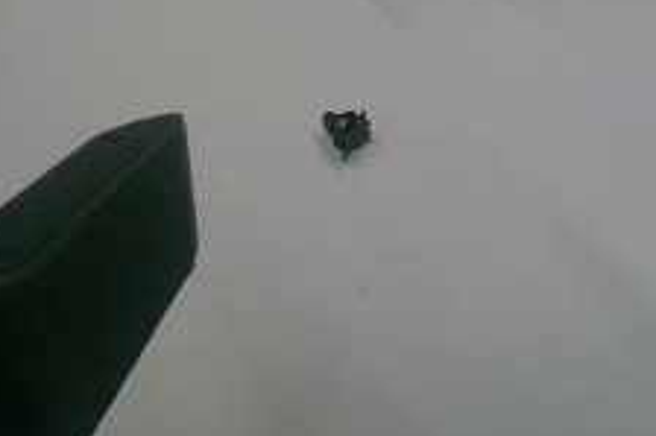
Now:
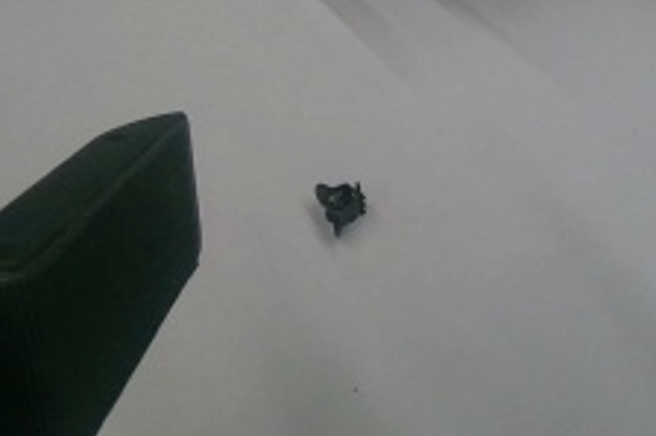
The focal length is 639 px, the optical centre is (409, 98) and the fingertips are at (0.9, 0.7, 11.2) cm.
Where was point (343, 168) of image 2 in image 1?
[348, 100]
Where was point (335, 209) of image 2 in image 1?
[341, 133]
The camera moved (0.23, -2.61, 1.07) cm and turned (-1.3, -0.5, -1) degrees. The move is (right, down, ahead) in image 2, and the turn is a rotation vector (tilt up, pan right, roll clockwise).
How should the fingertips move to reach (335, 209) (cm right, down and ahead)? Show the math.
In image 1: (341, 133)
Lens distortion: small
Corrected for the turn = (341, 133) rotated by (1.3, 0.5, 1) degrees = (346, 117)
Parallax in y = 117 - 209 = -92 px
Pixels from centre = 117 - 98 = 19 px
Depth = (focal length * move down - pixels from centre * move ahead) / parallax = (639 * (-2.61) - 19 * 1.07) / (-92) = (-1667.79 - 20.33) / (-92) = -1688.12 / (-92) = 18.3 cm
Right of the camera = (x - centre x) * depth / focal length = (335 - 409) * 18.3 / 639 = -2.1 cm
Down from the camera = (y - centre y) * depth / focal length = (209 - 98) * 18.3 / 639 = 3.2 cm
From the fingertips = (right, down, depth) - fingertips = (-2.1, 3.2, 18.3) - (0.9, 0.7, 11.2) = (-3.0, 2.5, 7.1) cm
Would closing now pinch that exact spot? no
